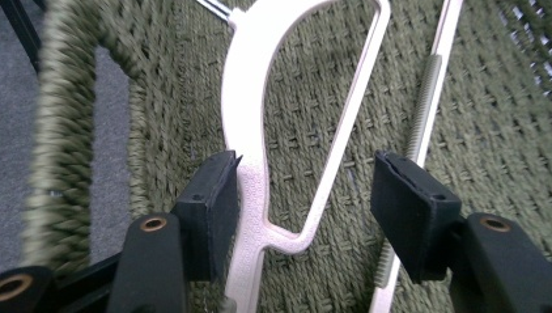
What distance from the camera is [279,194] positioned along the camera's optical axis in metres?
0.18

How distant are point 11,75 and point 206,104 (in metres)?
1.10

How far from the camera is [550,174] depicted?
0.574 feet

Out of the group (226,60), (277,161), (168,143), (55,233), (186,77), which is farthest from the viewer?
(186,77)

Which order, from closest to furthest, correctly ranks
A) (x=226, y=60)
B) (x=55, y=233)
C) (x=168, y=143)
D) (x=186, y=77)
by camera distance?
(x=55, y=233)
(x=226, y=60)
(x=168, y=143)
(x=186, y=77)

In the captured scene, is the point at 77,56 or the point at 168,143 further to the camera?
the point at 168,143

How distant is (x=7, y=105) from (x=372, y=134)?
114.3 cm

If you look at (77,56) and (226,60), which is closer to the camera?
(77,56)

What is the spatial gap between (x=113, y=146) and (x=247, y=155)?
2.674 ft

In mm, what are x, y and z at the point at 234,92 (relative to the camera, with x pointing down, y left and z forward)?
(-26, 17, 115)

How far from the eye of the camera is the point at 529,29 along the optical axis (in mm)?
202

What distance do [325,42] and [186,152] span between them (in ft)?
0.42

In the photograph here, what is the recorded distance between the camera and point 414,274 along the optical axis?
7.6 centimetres

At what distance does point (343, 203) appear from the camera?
0.17 meters

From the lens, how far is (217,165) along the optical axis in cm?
8.9

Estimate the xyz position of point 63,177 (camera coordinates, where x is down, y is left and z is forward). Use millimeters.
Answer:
(5, 51, 68)

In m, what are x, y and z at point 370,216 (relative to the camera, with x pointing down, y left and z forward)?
(0.036, -0.057, 0.171)

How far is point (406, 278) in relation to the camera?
160mm

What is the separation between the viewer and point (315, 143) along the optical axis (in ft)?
0.61

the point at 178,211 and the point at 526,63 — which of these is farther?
the point at 526,63

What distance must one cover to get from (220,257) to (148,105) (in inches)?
3.47

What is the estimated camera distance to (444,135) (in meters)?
0.18
